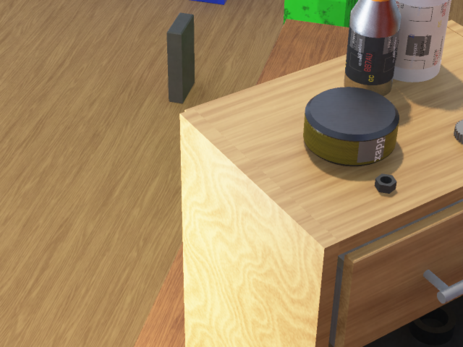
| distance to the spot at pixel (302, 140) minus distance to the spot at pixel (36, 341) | -159.0 cm |
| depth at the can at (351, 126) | 86.1 cm |
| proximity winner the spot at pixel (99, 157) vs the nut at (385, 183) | the nut at (385, 183) |
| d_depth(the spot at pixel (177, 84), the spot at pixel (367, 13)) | 240.6 cm |
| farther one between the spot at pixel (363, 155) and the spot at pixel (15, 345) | the spot at pixel (15, 345) |
